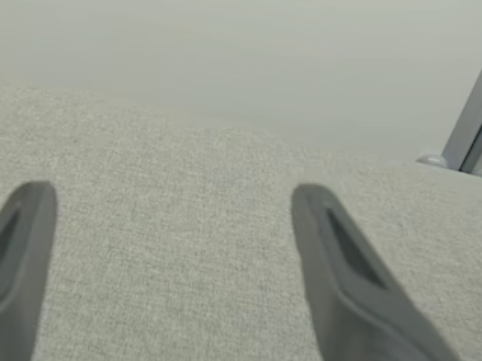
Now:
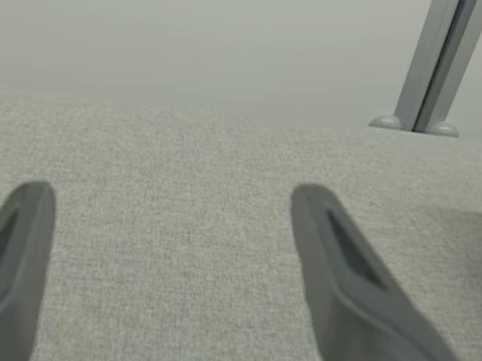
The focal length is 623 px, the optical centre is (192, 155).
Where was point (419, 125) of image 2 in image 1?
[466, 166]
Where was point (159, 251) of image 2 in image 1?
[236, 263]
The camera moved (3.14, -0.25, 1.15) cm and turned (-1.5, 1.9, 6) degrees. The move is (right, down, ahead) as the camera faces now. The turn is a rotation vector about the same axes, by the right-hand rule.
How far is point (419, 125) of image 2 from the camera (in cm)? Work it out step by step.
Same point in image 1: (466, 166)
Lens distortion: small
Without the rotation = (466, 166) rotated by (1.5, -1.9, -6) degrees = (441, 122)
Parallax in x = 441 - 419 = 22 px
Pixels from centre = 441 - 192 = 249 px
Depth = (focal length * move right - pixels from centre * move ahead) / parallax = (623 * 3.14 - 249 * 1.15) / 22 = (1956.22 - 286.35) / 22 = 1669.87 / 22 = 75.9 cm
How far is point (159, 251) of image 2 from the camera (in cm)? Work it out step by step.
Same point in image 1: (236, 263)
Lens distortion: small
Without the rotation = (236, 263) rotated by (1.5, -1.9, -6) degrees = (225, 242)
Parallax in x = 225 - 159 = 66 px
Pixels from centre = 225 - 192 = 33 px
Depth = (focal length * move right - pixels from centre * move ahead) / parallax = (623 * 3.14 - 33 * 1.15) / 66 = (1956.22 - 37.95) / 66 = 1918.27 / 66 = 29.1 cm
